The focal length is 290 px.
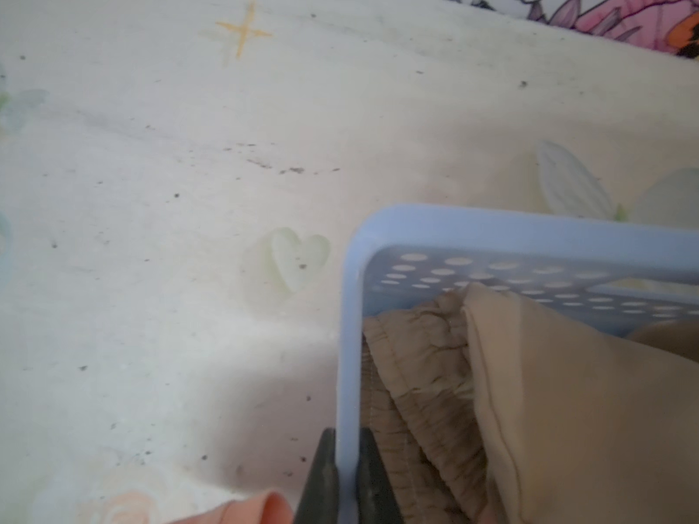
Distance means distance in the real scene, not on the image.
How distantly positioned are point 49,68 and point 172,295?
150 millimetres

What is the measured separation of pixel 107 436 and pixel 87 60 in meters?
0.203

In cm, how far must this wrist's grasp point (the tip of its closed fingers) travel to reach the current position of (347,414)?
3.0

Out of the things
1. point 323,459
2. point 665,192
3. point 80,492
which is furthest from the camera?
point 665,192

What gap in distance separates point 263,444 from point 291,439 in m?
0.015

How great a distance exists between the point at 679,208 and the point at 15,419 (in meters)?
0.385

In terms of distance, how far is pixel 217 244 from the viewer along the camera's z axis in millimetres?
165

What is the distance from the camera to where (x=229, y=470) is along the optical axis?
0.146 m

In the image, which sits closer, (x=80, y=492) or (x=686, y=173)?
(x=80, y=492)

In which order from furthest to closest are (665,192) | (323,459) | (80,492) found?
(665,192) → (80,492) → (323,459)

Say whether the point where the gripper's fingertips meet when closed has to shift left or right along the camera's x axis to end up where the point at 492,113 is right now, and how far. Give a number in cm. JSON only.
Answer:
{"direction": "right", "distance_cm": 8.8}

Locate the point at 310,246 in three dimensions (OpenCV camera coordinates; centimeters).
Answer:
(-2.2, -0.7, 16.6)

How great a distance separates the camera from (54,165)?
0.169 m

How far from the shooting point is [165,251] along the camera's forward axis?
0.163 metres

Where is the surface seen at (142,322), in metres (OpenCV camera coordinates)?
(-0.113, 0.031, 0.157)

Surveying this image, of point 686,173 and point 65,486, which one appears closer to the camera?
point 65,486

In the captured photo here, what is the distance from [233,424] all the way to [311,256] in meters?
0.093

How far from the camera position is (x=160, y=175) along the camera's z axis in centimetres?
17.0

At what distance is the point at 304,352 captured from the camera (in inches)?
6.18

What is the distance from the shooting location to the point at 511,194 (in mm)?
175

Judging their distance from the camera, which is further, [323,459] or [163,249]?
[163,249]

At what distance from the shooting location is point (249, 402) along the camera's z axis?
15.2 centimetres

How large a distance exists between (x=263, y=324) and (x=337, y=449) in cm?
10.0

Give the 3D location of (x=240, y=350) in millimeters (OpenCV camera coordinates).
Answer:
(-59, 45, 156)

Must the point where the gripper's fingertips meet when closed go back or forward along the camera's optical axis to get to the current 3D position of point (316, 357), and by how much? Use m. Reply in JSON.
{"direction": "forward", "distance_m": 0.065}

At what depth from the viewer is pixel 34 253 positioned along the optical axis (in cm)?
16.1

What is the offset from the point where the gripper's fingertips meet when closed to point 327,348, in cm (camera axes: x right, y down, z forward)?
(-1.0, -1.1, 6.6)
